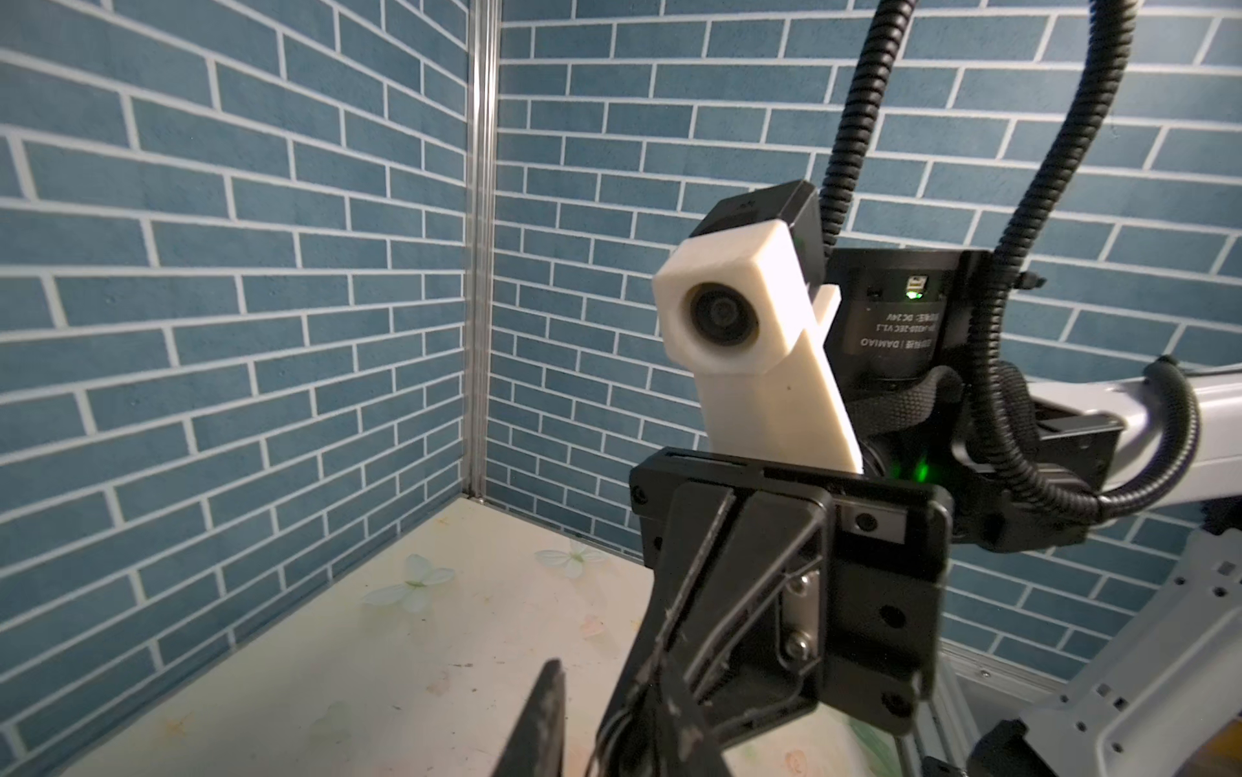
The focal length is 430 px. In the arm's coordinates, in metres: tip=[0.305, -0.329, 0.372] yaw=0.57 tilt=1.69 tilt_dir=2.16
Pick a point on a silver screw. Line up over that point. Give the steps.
Silver screw: at (795, 643)
Spot straight below the gripper: (591, 731)
Offset right in the picture ≈ 0.056 m
Offset up in the picture ≈ 0.024 m
Picture right, in the arm's axes = (cos(yaw), sin(yaw)) = (cos(0.57), sin(0.57)) = (0.842, 0.540)
Picture up, in the arm's axes = (-sin(yaw), cos(yaw)) = (-0.540, 0.842)
Move = offset right * picture right + offset up * picture up = 0.056 * (0.842, 0.540) + 0.024 * (-0.540, 0.842) = (0.034, 0.050) m
New position = tip + move = (0.305, -0.329) + (0.034, 0.050) = (0.339, -0.279) m
Distance to move = sqrt(0.034^2 + 0.050^2) = 0.060 m
Lined up already (within 0.02 m)? 0.060 >= 0.02, so no
